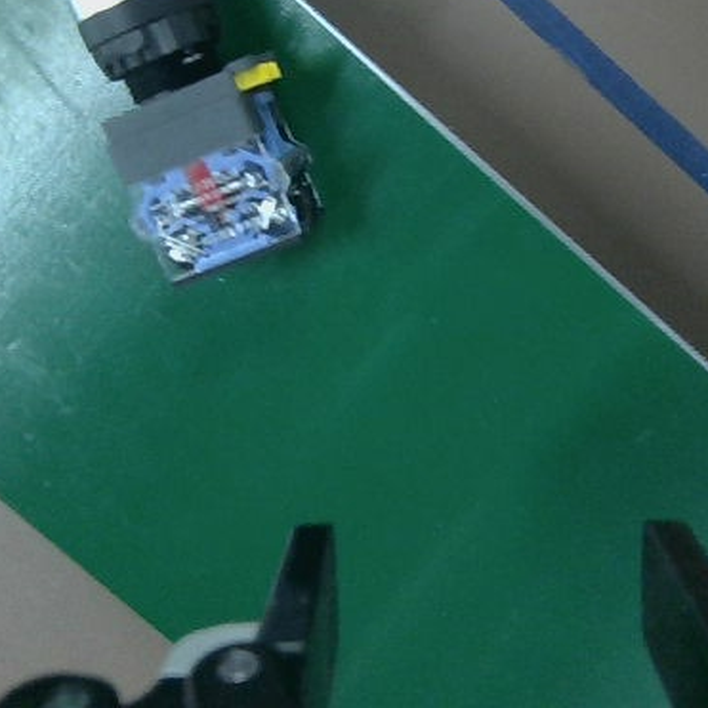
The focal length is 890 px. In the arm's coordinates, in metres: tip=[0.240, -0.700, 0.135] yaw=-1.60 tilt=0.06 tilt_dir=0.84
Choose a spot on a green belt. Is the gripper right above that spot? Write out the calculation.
Green belt: at (437, 403)
Spot straight below the gripper: (481, 458)
Offset right in the image: about -0.010 m
Offset up in the image: about 0.015 m
Image right, in the arm's axes = (cos(yaw), sin(yaw)) = (cos(-1.60), sin(-1.60)) = (-0.029, -1.000)
Image up, in the arm's axes = (-sin(yaw), cos(yaw)) = (1.000, -0.029)
Move = offset right * image right + offset up * image up = -0.010 * (-0.029, -1.000) + 0.015 * (1.000, -0.029) = (0.015, 0.010) m
New position = tip + move = (0.240, -0.700) + (0.015, 0.010) = (0.255, -0.690) m
Length of the move = sqrt(0.015^2 + 0.010^2) = 0.018 m
Lined up (within 0.02 m)? 0.018 < 0.02, so yes
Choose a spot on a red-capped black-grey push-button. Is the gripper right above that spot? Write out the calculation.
Red-capped black-grey push-button: at (191, 128)
Spot straight below the gripper: (481, 458)
Offset right in the image: about -0.062 m
Offset up in the image: about 0.083 m
Image right, in the arm's axes = (cos(yaw), sin(yaw)) = (cos(-1.60), sin(-1.60)) = (-0.029, -1.000)
Image up, in the arm's axes = (-sin(yaw), cos(yaw)) = (1.000, -0.029)
Move = offset right * image right + offset up * image up = -0.062 * (-0.029, -1.000) + 0.083 * (1.000, -0.029) = (0.085, 0.060) m
New position = tip + move = (0.240, -0.700) + (0.085, 0.060) = (0.325, -0.640) m
Length of the move = sqrt(0.085^2 + 0.060^2) = 0.104 m
Lined up (within 0.02 m)? 0.104 >= 0.02, so no
